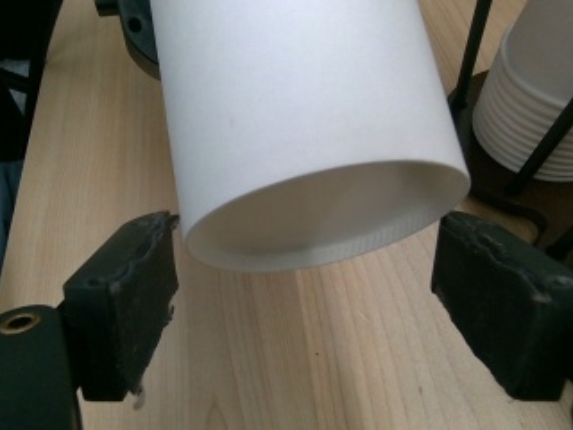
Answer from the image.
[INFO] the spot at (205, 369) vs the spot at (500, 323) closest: the spot at (500, 323)
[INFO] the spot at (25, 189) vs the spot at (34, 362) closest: the spot at (34, 362)
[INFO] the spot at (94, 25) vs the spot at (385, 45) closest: the spot at (385, 45)
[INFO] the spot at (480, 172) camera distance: 21 centimeters
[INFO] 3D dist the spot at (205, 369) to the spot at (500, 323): 15 centimeters
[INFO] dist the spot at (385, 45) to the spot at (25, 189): 28 centimeters
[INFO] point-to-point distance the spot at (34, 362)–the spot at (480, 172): 22 centimeters
